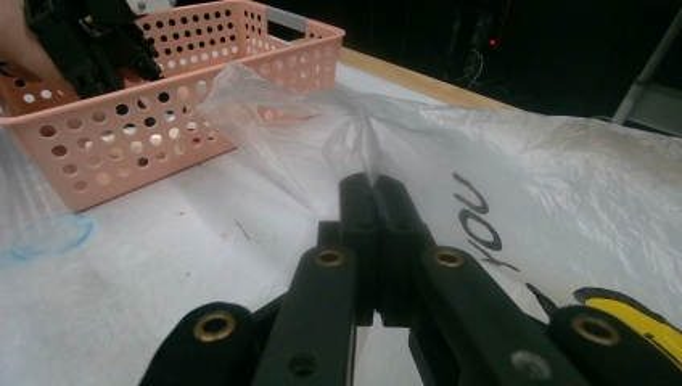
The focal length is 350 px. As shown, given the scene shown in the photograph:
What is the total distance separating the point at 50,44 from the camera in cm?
26.2

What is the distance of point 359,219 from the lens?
0.283ft

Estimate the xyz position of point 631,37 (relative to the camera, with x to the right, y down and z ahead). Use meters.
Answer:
(1.056, -0.563, 1.261)

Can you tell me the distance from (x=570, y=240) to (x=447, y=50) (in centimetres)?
169.4

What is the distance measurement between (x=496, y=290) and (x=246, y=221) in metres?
0.218

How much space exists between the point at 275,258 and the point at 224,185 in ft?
0.304

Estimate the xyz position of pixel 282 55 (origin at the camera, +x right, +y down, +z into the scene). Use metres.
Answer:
(-0.052, -0.123, 0.311)

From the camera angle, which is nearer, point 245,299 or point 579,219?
point 245,299

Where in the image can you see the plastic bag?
(563, 176)

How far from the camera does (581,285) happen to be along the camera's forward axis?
211 mm

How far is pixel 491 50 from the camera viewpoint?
1.791 metres

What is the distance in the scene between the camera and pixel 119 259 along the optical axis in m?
0.228

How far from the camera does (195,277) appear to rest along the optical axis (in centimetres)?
21.9

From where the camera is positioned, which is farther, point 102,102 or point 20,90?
point 20,90

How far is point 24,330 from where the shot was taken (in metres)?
0.190

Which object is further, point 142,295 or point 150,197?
point 150,197

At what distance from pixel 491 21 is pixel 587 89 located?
22.70 inches

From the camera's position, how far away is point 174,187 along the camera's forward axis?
0.287 m
